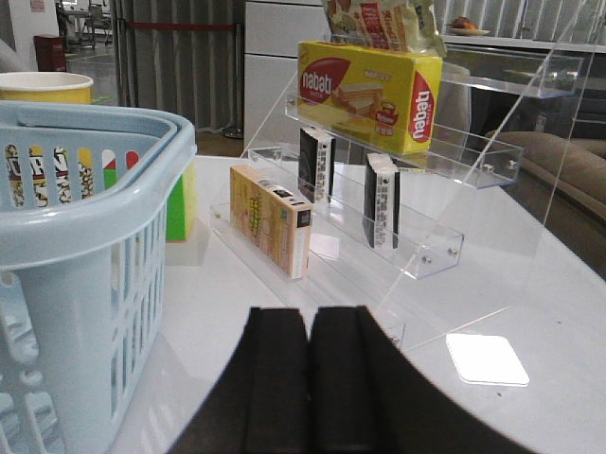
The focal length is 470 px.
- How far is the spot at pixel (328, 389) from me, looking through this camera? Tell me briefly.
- The spot at pixel (328, 389) has a depth from the camera of 0.086m.
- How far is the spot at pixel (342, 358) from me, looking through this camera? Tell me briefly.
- The spot at pixel (342, 358) has a depth from the camera of 0.095m.
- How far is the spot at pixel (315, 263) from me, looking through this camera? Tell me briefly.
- The spot at pixel (315, 263) has a depth from the camera of 0.544m.
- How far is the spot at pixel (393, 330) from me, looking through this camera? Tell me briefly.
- The spot at pixel (393, 330) has a depth from the camera of 0.437m.
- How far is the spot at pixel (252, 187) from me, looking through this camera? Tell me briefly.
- The spot at pixel (252, 187) has a depth from the camera of 0.538m.
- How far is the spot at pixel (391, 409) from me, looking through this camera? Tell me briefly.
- The spot at pixel (391, 409) has a depth from the camera of 0.076m.
